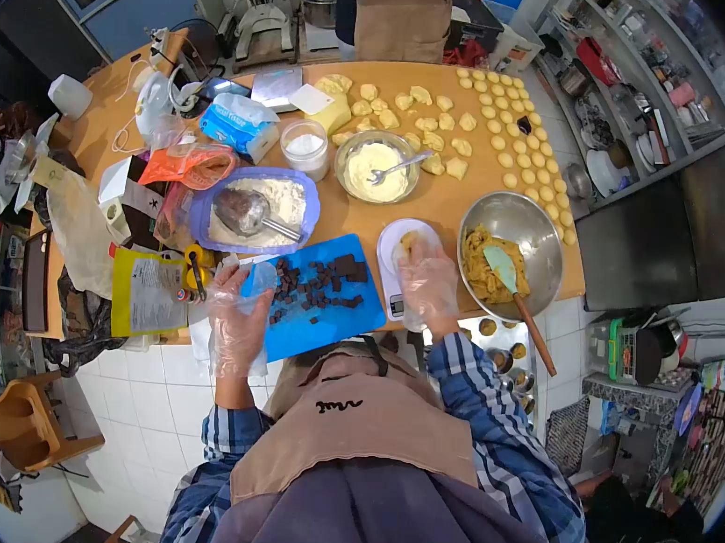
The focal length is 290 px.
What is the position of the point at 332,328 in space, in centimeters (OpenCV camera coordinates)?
(-5.9, 11.3, 55.6)

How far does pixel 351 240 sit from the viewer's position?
23.37 inches

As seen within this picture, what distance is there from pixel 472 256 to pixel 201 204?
0.589 m

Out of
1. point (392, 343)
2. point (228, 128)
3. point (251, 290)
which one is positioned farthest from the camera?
point (392, 343)

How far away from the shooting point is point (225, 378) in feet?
1.003

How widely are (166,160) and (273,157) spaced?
0.276 meters

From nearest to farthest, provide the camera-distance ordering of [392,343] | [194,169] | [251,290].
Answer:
[251,290] < [194,169] < [392,343]

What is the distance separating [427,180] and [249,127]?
410 mm

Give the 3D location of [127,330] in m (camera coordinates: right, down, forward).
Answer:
(-0.400, 0.102, 0.362)

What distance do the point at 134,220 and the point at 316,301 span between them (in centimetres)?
39.6

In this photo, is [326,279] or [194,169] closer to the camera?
[194,169]

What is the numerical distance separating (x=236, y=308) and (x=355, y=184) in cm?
36.9

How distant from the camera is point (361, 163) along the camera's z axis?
59.1 cm

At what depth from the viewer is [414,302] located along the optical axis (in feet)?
1.479

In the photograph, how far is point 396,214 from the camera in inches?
23.89

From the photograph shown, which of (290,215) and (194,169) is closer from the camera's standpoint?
(194,169)

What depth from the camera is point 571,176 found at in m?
1.365

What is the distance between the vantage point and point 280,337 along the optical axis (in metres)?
0.538

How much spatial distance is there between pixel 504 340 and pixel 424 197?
56.0 cm

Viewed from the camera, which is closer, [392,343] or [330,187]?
[330,187]

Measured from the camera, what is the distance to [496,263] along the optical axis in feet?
1.833

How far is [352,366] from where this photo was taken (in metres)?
0.466

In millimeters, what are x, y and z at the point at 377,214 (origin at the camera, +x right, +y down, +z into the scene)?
(33, -122, 604)
